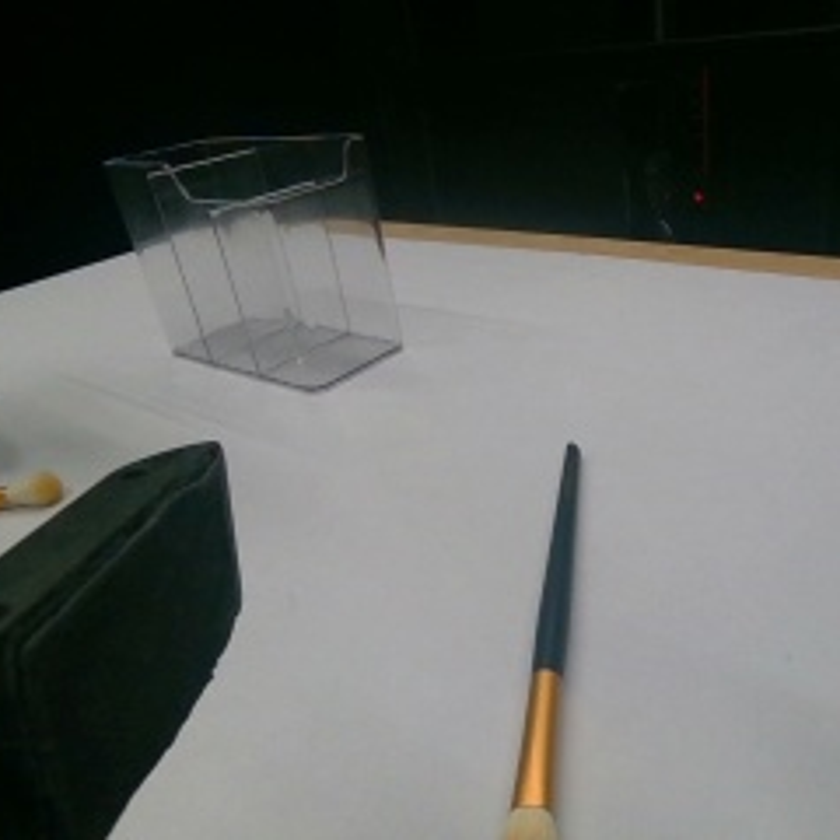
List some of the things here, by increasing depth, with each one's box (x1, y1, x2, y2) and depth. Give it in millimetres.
makeup brush: [504, 444, 581, 840], 142 mm
clear plastic organizer: [105, 133, 402, 392], 320 mm

